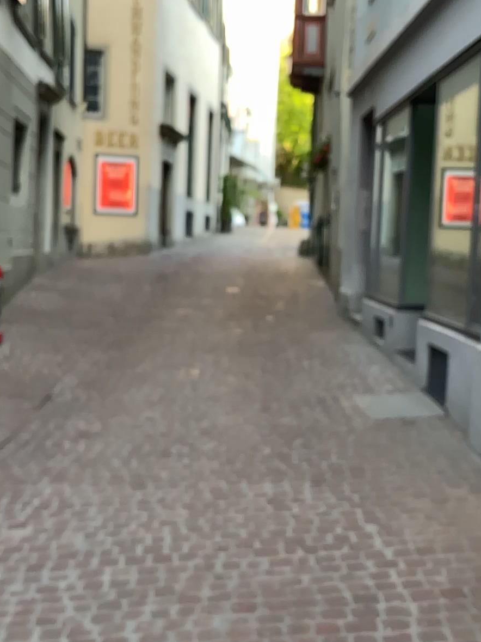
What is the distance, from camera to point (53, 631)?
309 cm

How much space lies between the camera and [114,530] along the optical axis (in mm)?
4051

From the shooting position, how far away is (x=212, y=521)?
13.5ft

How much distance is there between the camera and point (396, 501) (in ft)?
14.0

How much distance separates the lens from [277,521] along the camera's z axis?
4.06 meters

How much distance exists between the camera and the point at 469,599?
3.17 meters
